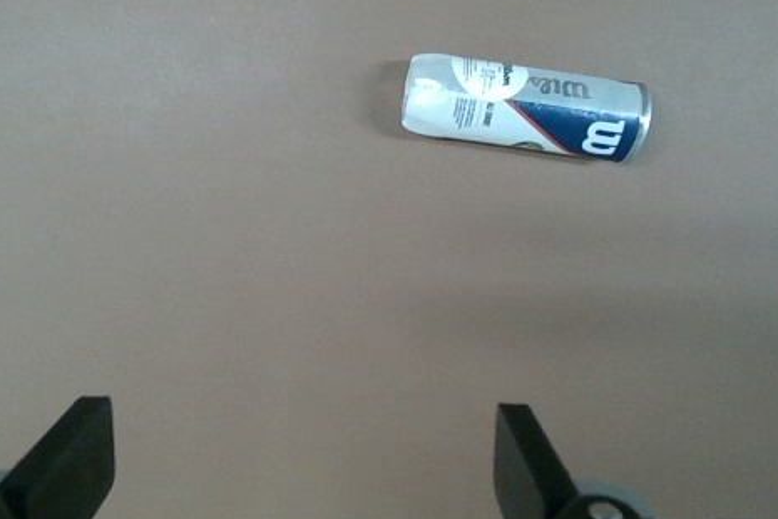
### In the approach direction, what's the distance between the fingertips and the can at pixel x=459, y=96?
approx. 418 mm

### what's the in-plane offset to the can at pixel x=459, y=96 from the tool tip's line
right 109 mm and up 113 mm

